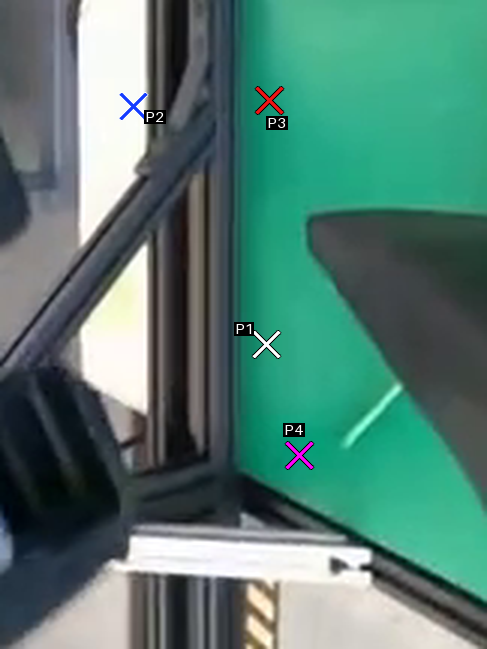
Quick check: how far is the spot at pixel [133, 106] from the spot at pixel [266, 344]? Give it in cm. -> approx 18.4 cm
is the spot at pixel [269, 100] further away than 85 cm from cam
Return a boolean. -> False
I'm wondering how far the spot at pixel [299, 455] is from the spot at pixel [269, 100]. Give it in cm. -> Just about 20.5 cm.
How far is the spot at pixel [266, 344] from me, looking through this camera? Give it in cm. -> It's about 59.1 cm away.
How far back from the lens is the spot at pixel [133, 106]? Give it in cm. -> The depth is 63.7 cm.
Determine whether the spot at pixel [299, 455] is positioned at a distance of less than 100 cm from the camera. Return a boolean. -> True
